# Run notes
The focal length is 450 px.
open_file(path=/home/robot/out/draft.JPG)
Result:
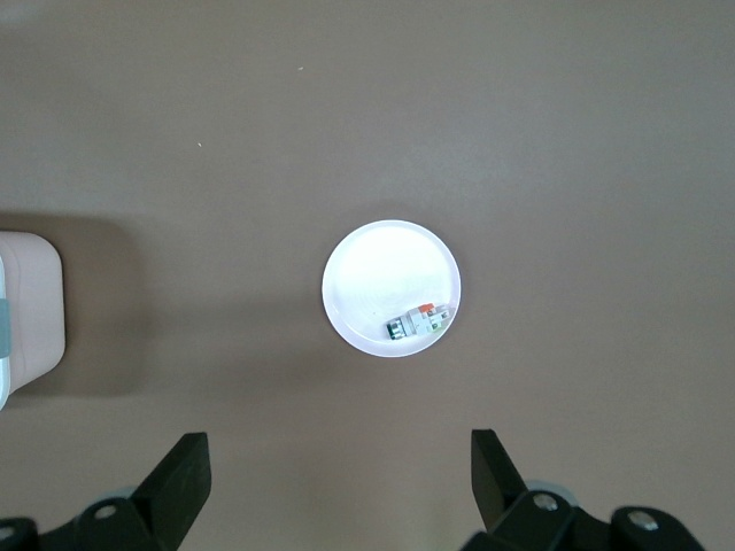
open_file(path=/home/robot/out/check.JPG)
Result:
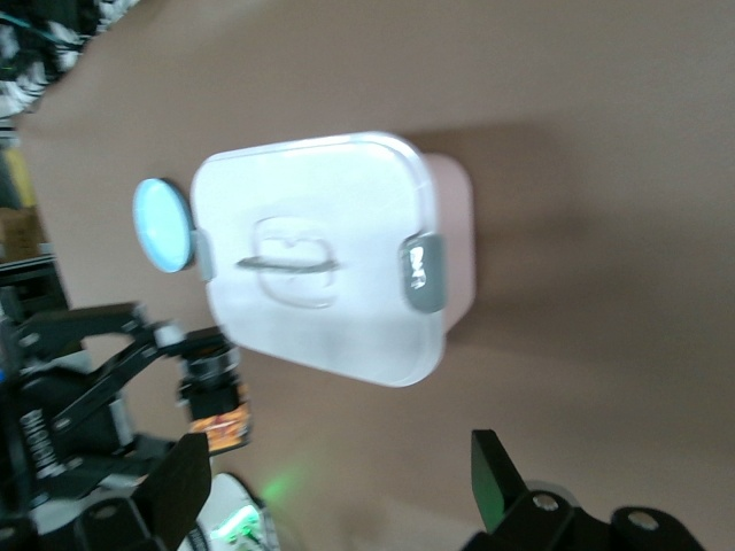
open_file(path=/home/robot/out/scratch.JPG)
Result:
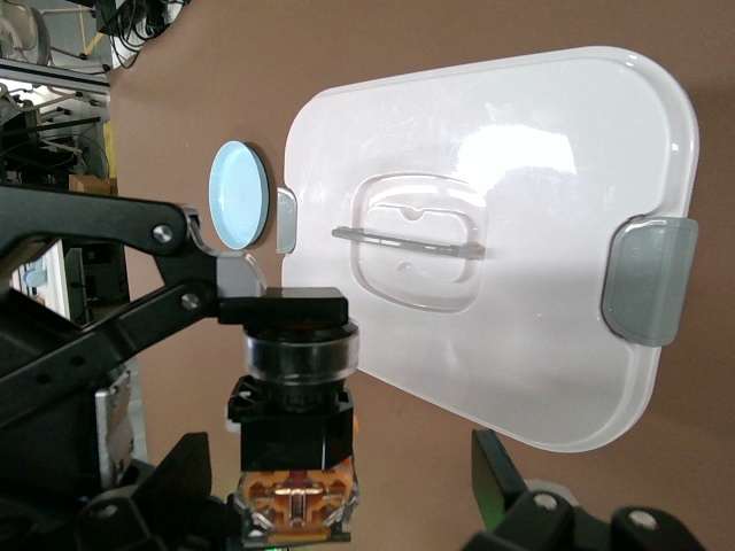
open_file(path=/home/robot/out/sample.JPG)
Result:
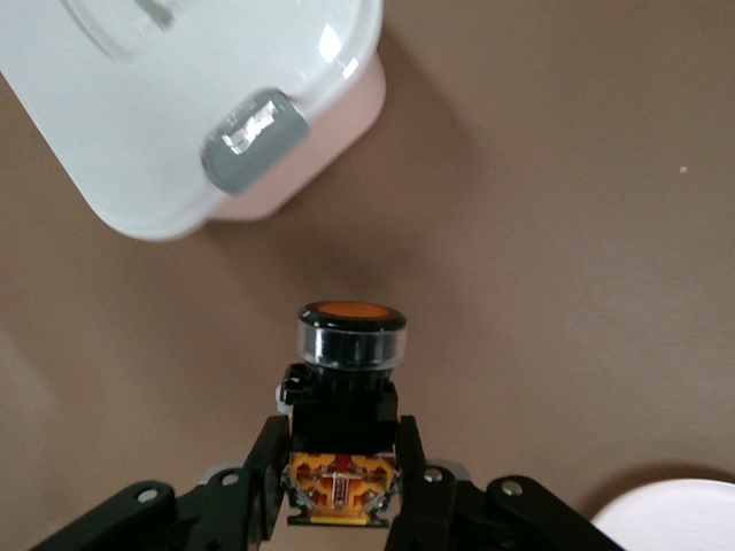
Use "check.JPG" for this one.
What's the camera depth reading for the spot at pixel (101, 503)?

10.6 cm

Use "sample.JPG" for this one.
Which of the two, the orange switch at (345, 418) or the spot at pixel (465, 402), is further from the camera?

the spot at pixel (465, 402)

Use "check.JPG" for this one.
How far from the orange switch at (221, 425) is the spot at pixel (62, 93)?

108.5 cm

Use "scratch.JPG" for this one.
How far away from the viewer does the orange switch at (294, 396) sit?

14.1 cm

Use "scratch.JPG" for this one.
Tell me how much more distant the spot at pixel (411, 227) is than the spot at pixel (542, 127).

7.9 cm

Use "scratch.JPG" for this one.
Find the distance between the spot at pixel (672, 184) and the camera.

21.1 cm

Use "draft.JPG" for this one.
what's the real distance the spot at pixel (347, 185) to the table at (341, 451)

37.7 cm

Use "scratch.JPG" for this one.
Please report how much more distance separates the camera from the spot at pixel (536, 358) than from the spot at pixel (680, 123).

6.0 cm

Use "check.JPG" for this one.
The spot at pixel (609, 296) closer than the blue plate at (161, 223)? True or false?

true

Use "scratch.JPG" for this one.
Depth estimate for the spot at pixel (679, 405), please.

35.1 cm

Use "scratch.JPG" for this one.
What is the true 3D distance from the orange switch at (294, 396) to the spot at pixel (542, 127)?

20.2 cm

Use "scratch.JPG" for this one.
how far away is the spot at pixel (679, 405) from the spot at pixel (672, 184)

22.7 cm

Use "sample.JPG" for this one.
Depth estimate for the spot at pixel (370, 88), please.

32.9 cm

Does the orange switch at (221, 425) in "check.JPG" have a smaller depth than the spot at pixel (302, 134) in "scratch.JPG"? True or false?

true

